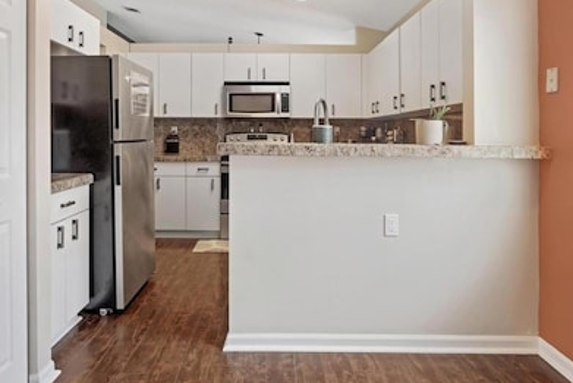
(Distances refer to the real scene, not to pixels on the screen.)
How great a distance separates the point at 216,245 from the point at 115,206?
1938mm

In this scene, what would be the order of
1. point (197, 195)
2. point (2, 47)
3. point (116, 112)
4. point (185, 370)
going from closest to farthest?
point (2, 47) < point (185, 370) < point (116, 112) < point (197, 195)

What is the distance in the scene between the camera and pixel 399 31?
3699mm

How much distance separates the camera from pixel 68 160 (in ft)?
8.98

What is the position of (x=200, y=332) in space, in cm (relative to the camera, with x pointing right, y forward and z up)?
(-49, 259, -78)

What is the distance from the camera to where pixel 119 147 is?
2760mm

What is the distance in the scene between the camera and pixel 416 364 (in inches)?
90.0

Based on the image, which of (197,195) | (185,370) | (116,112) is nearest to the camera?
(185,370)

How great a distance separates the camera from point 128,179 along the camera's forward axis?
2878mm

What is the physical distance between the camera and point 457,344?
2.42 m

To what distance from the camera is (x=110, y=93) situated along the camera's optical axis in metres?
2.69

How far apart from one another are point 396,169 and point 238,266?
3.10ft

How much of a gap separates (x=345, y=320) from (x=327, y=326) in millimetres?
95

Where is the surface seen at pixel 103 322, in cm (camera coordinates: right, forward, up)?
(-110, 274, -77)

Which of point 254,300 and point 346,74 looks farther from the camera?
point 346,74

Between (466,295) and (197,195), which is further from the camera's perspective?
(197,195)

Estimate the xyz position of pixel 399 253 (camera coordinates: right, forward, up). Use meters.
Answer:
(0.57, 2.36, -0.31)

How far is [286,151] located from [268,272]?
627mm

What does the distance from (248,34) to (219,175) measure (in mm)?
1825

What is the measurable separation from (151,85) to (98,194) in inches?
41.5

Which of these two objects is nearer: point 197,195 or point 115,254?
point 115,254

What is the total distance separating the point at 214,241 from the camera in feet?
15.9

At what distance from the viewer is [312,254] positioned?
234cm
